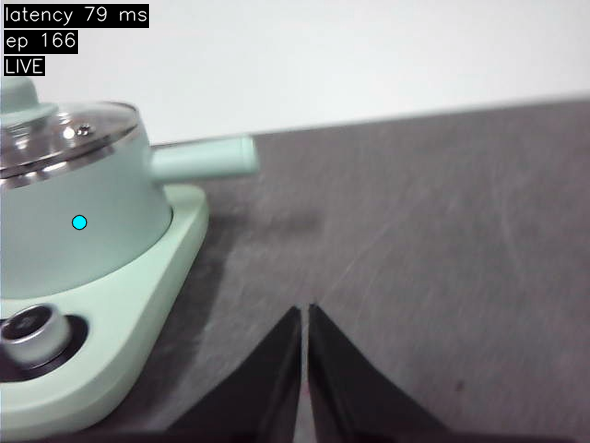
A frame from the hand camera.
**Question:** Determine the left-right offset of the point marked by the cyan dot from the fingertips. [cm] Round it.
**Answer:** left 15

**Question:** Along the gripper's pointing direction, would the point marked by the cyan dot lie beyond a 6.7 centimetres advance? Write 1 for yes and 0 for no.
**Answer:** 1

